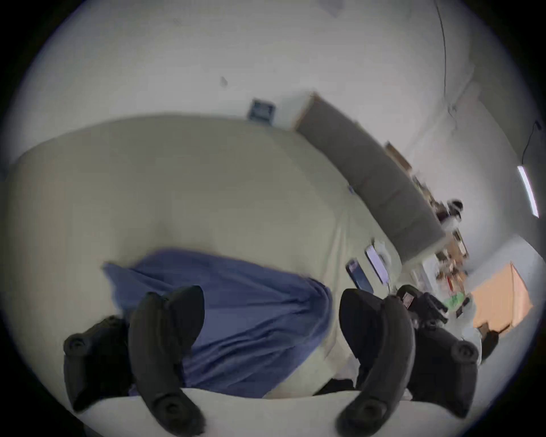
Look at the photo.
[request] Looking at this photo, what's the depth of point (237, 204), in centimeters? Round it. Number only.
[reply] 42
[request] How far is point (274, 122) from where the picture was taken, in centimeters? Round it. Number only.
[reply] 100
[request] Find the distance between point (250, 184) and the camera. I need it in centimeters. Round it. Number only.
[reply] 49
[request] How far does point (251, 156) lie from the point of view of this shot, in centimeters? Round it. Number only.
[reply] 58
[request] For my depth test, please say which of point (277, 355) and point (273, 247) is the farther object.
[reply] point (273, 247)
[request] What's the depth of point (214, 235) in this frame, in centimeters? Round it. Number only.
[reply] 34
